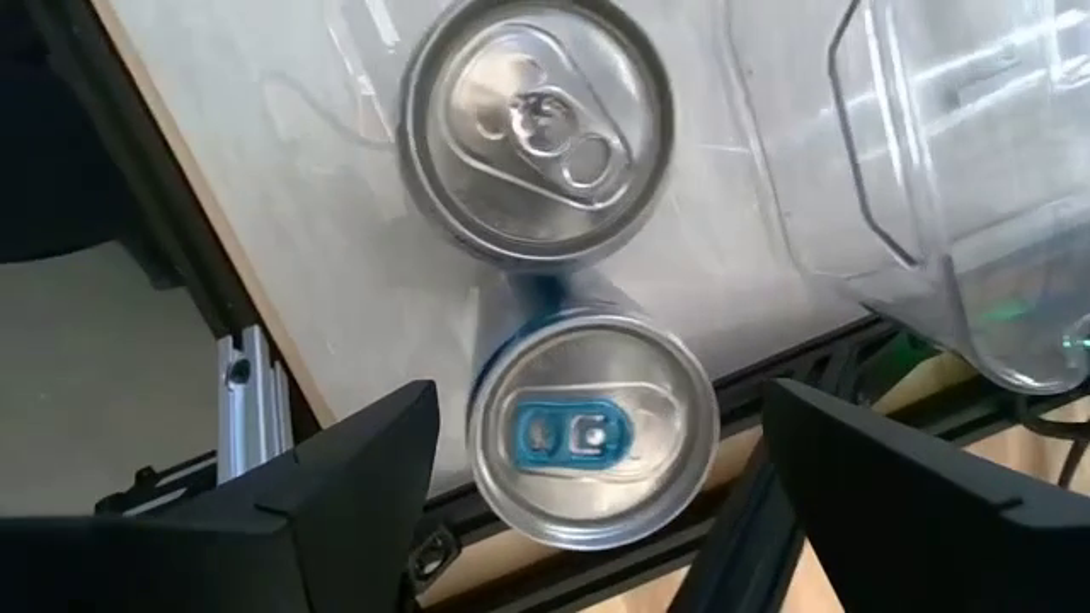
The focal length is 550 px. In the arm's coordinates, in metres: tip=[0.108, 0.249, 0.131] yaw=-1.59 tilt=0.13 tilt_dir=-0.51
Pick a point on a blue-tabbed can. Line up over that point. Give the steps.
Blue-tabbed can: at (588, 428)
Going straight down, the gripper lands at: (596, 379)
Offset right in the image ≈ -0.002 m
Offset up in the image ≈ -0.010 m
Image right, in the arm's axes = (cos(yaw), sin(yaw)) = (cos(-1.59), sin(-1.59)) = (-0.019, -1.000)
Image up, in the arm's axes = (-sin(yaw), cos(yaw)) = (1.000, -0.019)
Move = offset right × image right + offset up × image up = -0.002 × (-0.019, -1.000) + (-0.010) × (1.000, -0.019) = (-0.010, 0.002) m
Goal = tip + move = (0.108, 0.249) + (-0.010, 0.002) = (0.098, 0.251) m
Length of the move = √((-0.010)² + 0.002²) = 0.010 m
Lined up already (within 0.02 m)? 0.010 < 0.02, so yes
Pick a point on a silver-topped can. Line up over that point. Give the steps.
Silver-topped can: at (537, 126)
Going straight down, the gripper lands at: (596, 379)
Offset right in the image ≈ -0.012 m
Offset up in the image ≈ 0.053 m
Image right, in the arm's axes = (cos(yaw), sin(yaw)) = (cos(-1.59), sin(-1.59)) = (-0.019, -1.000)
Image up, in the arm's axes = (-sin(yaw), cos(yaw)) = (1.000, -0.019)
Move = offset right × image right + offset up × image up = -0.012 × (-0.019, -1.000) + 0.053 × (1.000, -0.019) = (0.053, 0.011) m
Goal = tip + move = (0.108, 0.249) + (0.053, 0.011) = (0.161, 0.260) m
Length of the move = √(0.053² + 0.011²) = 0.054 m
Lined up already (within 0.02 m)? 0.054 ≥ 0.02, so no
